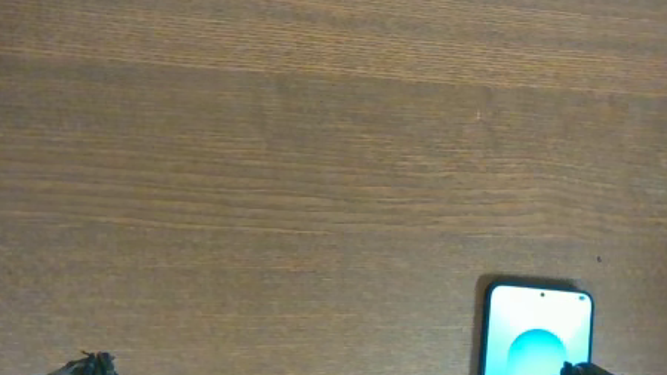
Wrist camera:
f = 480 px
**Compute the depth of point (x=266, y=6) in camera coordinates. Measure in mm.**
Roughly 333 millimeters

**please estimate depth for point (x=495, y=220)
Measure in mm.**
Roughly 331 millimeters

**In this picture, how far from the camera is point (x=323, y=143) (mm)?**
Roughly 324 millimeters

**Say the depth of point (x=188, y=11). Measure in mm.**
Roughly 326 millimeters

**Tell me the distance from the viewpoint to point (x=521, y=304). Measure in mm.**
Roughly 316 millimeters

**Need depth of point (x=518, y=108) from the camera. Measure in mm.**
Roughly 345 millimeters

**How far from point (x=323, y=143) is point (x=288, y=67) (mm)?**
Roughly 56 millimeters

